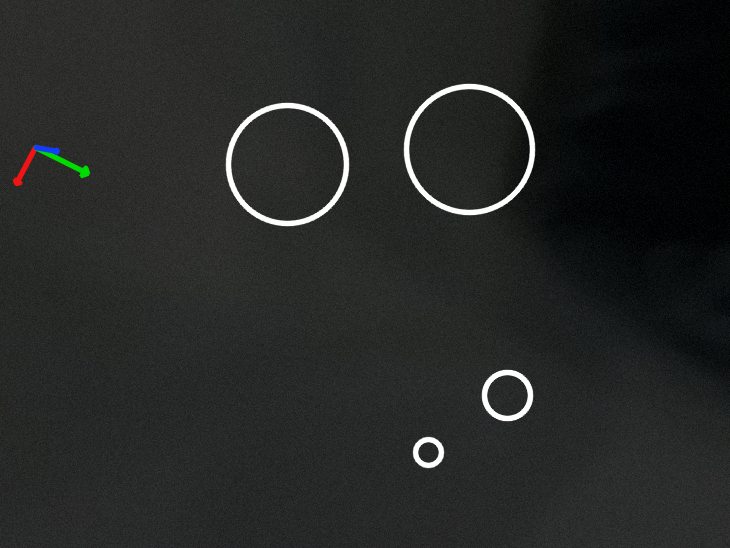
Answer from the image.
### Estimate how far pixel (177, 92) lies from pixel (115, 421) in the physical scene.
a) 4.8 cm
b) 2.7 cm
b

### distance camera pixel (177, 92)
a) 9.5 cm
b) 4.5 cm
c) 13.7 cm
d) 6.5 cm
c

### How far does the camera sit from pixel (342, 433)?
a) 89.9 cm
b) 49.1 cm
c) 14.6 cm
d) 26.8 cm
c

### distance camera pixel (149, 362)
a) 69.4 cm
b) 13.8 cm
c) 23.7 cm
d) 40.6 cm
b

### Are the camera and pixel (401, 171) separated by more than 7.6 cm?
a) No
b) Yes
b

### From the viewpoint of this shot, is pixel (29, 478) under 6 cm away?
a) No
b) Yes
a

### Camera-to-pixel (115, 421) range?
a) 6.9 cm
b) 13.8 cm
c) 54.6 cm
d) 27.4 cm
b

